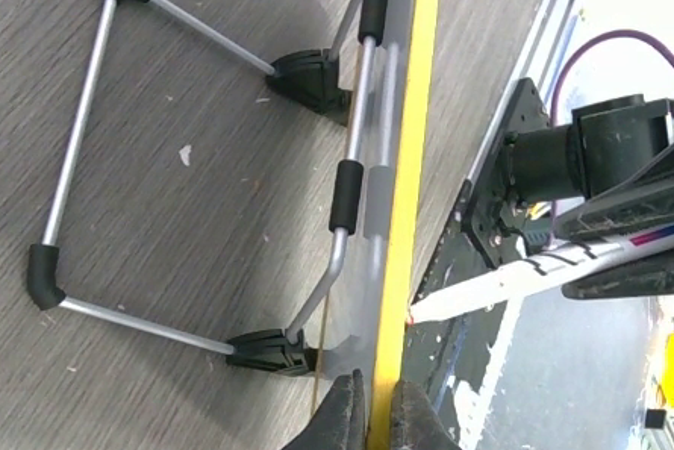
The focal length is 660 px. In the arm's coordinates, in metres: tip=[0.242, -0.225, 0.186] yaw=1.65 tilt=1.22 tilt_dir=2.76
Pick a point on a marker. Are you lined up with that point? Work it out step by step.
Marker: at (573, 261)
Where the gripper would land, going straight down: (32, 390)
Offset right in the picture ~ 0.053 m
Offset up in the picture ~ 0.035 m
Picture right, in the arm's axes = (cos(yaw), sin(yaw)) = (cos(1.65), sin(1.65)) = (-0.079, 0.997)
Picture up, in the arm's axes = (-sin(yaw), cos(yaw)) = (-0.997, -0.079)
Move = offset right * picture right + offset up * picture up = 0.053 * (-0.079, 0.997) + 0.035 * (-0.997, -0.079) = (-0.039, 0.050) m
Goal = tip + move = (0.242, -0.225) + (-0.039, 0.050) = (0.203, -0.175) m
Length of the move = sqrt((-0.039)**2 + 0.050**2) = 0.063 m
Lined up (within 0.02 m)? 0.063 >= 0.02, so no
